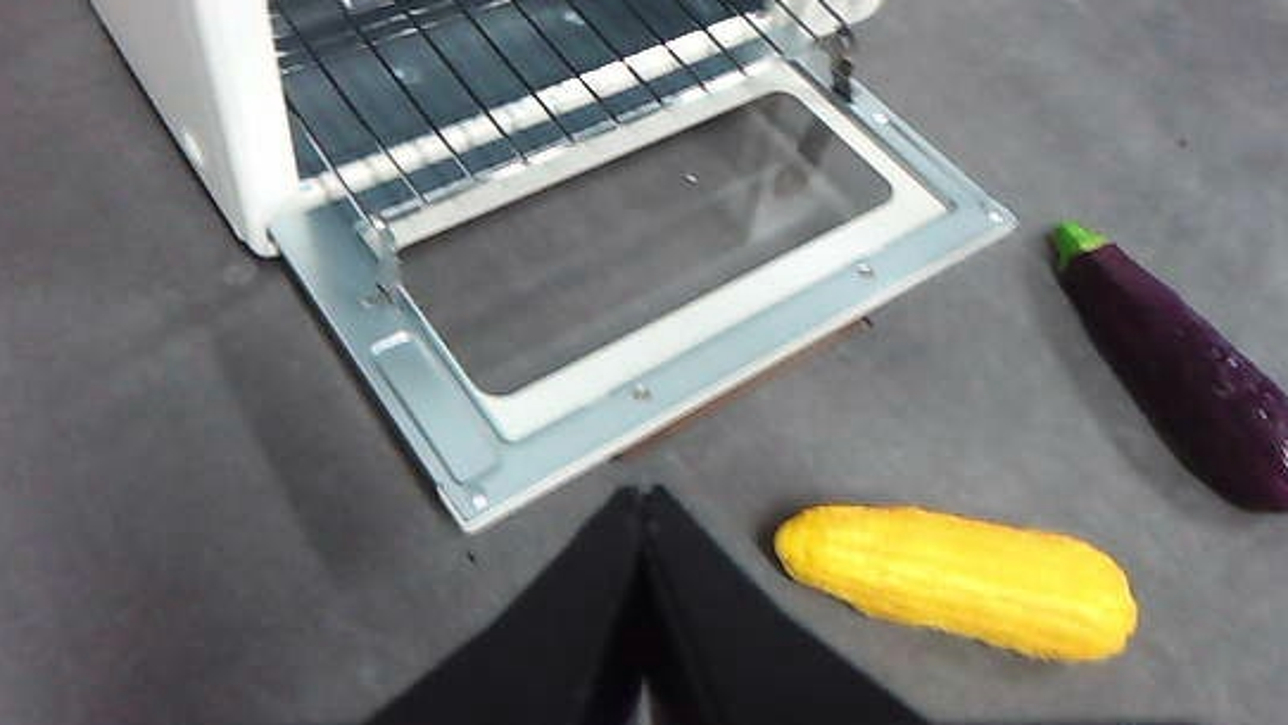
(1) When the wrist drifts left in the image from above the eggplant, is it going toward or away from the yellow corn cob?
Solution: Toward
(2) Suppose the image is cut down the middle and the two halves trade places. Would the yellow corn cob then sit in the left-hand half?
Solution: Yes
(3) Suppose a sheet of paper hides the photo's right half. Would most of the eggplant be hidden?
Solution: Yes
